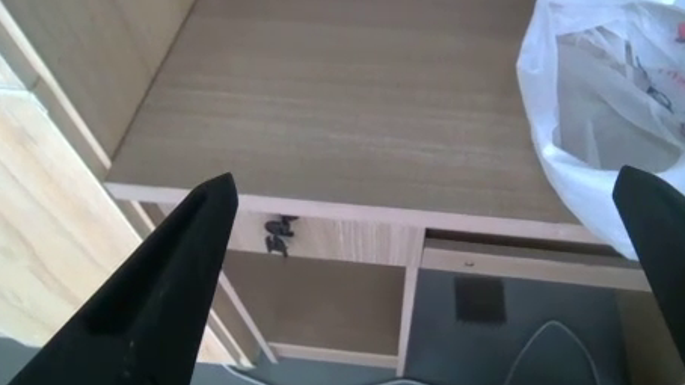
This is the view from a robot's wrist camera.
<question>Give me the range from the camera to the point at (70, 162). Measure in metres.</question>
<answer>0.494 m</answer>
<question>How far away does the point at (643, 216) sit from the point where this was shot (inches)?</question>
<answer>4.5 in</answer>
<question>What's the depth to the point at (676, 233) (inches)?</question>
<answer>3.9 in</answer>
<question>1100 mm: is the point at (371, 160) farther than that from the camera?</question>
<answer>No</answer>
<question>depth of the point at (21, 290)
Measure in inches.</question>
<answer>32.0 in</answer>
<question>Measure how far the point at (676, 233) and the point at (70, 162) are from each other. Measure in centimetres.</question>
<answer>51.4 cm</answer>
